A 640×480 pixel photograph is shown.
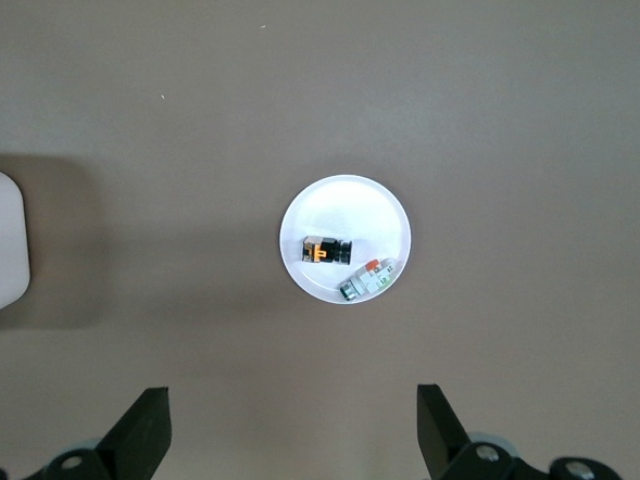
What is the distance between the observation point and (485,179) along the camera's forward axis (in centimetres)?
59.2

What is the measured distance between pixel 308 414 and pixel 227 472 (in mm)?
167

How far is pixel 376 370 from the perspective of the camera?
0.641 meters

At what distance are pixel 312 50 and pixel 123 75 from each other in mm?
262

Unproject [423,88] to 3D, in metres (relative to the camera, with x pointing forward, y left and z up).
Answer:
(0.572, -0.141, 0.207)

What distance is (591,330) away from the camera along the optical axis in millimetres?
627

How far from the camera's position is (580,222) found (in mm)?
600

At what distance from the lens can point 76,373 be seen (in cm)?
64.7

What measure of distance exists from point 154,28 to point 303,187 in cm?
29.2

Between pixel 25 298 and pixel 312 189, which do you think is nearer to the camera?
pixel 312 189

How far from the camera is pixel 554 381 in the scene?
64.1cm

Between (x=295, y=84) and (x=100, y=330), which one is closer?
(x=295, y=84)

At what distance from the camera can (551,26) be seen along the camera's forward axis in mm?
557

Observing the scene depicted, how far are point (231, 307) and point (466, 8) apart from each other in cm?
52.9

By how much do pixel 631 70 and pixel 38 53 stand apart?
0.809 meters

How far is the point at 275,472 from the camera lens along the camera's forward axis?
0.672 meters

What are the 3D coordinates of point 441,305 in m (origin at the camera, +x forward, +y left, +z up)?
(0.623, -0.181, -0.098)

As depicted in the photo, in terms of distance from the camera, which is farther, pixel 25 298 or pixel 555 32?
pixel 25 298

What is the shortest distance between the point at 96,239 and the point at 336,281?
1.170 ft

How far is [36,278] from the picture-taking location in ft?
2.044

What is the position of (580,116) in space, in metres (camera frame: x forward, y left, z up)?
(0.576, -0.361, 0.171)
